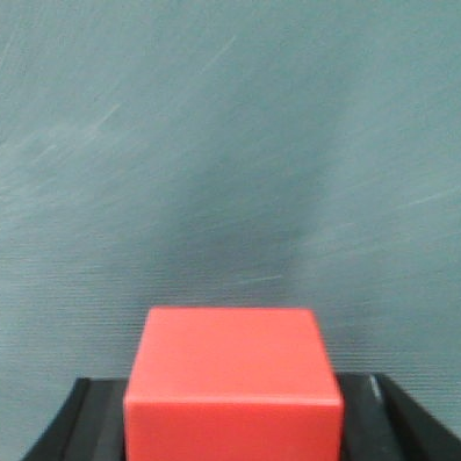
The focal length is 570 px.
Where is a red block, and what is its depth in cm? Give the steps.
Position in the image: (232, 401)
Endpoints: (125, 432), (340, 432)
Size in pixels = 340 - 125 = 215 px
Actual size ≈ 3.4 cm
Depth = focal length × actual size / size in pixels = 570 × 3.4 / 215 = 9.0 cm
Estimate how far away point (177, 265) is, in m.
0.22
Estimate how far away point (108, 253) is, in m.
0.22
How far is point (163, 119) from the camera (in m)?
0.23
